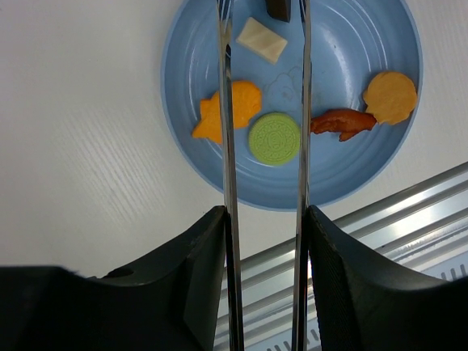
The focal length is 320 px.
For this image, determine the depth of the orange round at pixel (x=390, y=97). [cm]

Approx. 25.1 centimeters

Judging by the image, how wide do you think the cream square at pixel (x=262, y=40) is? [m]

Approx. 0.020 meters

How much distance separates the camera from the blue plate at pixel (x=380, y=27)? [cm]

Approx. 24.3 centimeters

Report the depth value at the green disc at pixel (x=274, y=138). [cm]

Approx. 26.4 centimeters

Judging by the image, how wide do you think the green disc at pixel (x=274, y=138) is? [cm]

Approx. 4.4 centimeters

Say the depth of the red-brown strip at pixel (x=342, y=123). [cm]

Approx. 25.6 centimeters

